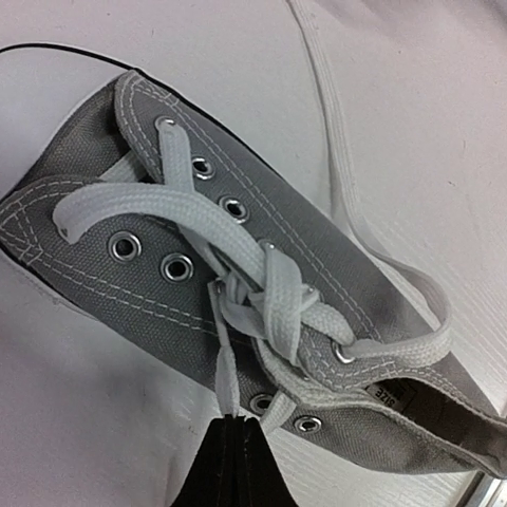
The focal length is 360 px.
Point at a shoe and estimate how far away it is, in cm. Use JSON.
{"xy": [274, 343], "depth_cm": 8.2}
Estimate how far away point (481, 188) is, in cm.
19.7
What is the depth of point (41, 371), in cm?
12.3
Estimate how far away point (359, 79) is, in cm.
18.0
